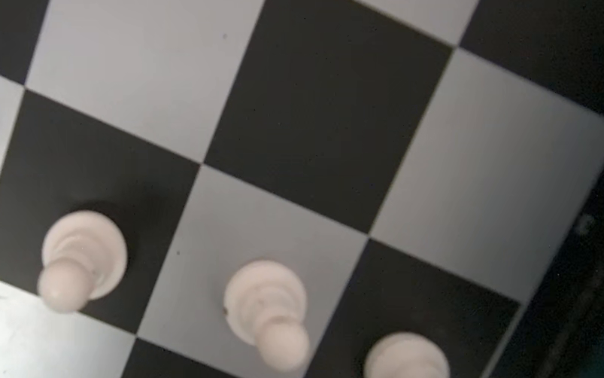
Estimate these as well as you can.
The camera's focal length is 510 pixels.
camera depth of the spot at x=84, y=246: 0.08 meters
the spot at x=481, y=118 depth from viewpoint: 0.11 meters
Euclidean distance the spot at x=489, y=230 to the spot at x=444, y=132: 0.02 meters
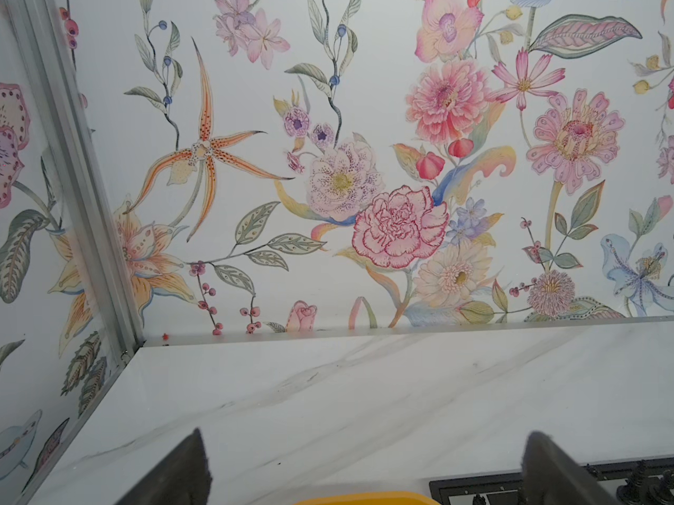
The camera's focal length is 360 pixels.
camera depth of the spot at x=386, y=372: 0.50 meters
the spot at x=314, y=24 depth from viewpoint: 0.47 meters
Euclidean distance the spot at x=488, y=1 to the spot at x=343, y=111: 0.24 meters
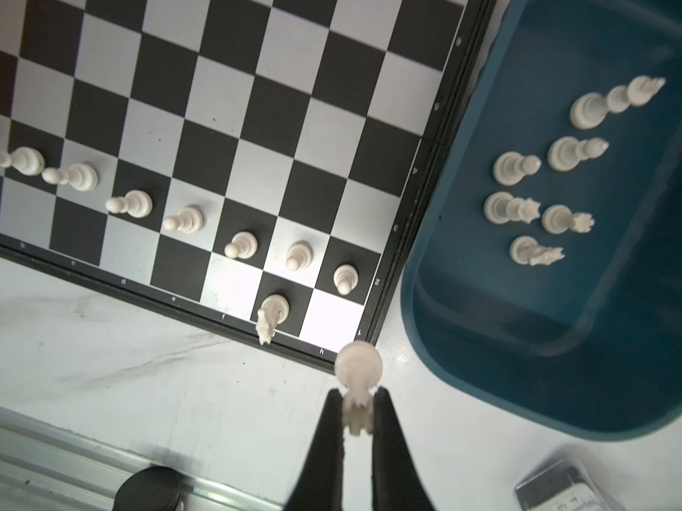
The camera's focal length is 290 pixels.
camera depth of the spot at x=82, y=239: 0.20 meters
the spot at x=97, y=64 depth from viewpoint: 0.18 meters
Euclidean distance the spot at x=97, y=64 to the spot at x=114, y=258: 0.11 meters
